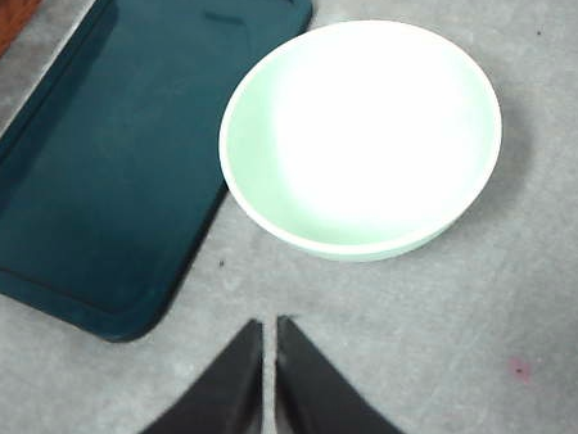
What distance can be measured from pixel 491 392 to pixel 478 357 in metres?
0.016

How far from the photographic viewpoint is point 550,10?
1.195 ft

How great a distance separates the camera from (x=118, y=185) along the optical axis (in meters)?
0.355

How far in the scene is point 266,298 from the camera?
0.313 meters

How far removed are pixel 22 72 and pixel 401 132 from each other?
0.275 metres

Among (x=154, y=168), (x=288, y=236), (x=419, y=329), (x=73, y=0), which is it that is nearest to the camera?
(x=288, y=236)

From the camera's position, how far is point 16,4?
0.414 m

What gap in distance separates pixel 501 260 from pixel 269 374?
132 millimetres

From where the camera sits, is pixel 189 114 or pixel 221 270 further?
pixel 189 114

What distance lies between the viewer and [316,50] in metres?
0.327

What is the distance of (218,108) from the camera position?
370 mm

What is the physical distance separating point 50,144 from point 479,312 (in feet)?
0.923

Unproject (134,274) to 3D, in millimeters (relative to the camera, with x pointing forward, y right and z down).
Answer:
(326, -87, 32)

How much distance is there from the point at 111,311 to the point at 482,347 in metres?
0.193

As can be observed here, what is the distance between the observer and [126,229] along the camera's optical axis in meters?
0.340

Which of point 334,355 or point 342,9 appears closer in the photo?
point 334,355

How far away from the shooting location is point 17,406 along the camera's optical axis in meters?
0.308

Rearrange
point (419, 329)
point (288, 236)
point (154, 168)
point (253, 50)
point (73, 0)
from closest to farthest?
point (288, 236) < point (419, 329) < point (154, 168) < point (253, 50) < point (73, 0)

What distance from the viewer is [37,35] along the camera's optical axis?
1.411ft

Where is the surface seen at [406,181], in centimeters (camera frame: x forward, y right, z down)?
(33.2, 6.7, -2.0)

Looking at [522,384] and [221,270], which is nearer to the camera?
[522,384]

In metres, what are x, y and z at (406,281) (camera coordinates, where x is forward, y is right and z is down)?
(0.305, 0.061, 0.034)

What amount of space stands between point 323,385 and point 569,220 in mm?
253
